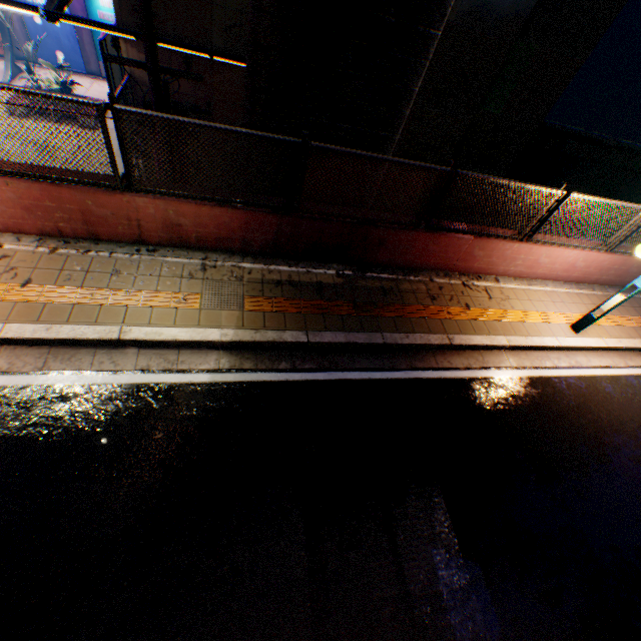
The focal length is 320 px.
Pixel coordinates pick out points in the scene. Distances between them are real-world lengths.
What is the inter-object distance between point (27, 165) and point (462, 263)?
801cm

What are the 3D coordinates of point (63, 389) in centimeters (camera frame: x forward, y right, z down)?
(416, -333, 89)

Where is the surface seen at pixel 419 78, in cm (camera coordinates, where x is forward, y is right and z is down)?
(571, 176, -431)

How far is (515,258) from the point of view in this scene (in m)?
7.34

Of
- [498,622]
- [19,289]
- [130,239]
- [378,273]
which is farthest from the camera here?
[378,273]

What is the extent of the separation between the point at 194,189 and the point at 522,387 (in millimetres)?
6749

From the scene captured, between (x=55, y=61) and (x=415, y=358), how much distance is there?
96.9 feet

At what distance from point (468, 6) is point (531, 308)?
41.9ft

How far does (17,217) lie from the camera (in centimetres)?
494

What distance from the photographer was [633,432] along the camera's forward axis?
6.08 meters

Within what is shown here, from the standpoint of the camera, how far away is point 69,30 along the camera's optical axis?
772 inches

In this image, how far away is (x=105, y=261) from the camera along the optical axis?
5289 millimetres

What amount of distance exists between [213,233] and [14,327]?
306 cm

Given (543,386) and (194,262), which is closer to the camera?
(194,262)

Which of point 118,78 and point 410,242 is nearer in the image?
point 410,242

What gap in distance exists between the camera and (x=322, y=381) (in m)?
5.14

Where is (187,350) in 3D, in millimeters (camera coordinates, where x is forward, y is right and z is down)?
(4891, -2025, 451)

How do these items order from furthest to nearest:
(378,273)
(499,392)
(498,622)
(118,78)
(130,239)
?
(118,78), (378,273), (499,392), (130,239), (498,622)

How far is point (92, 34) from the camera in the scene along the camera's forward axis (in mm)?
19922

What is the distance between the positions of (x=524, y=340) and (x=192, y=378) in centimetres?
639

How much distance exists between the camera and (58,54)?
2039cm

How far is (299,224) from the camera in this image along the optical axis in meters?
5.77

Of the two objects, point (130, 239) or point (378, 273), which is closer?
point (130, 239)
